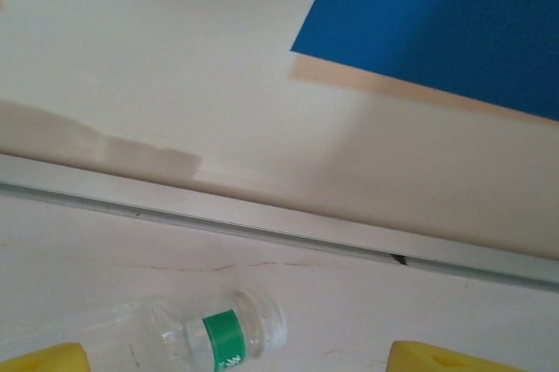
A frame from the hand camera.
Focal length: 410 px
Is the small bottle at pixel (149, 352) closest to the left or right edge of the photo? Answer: Left
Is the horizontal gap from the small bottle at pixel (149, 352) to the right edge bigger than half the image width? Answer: Yes
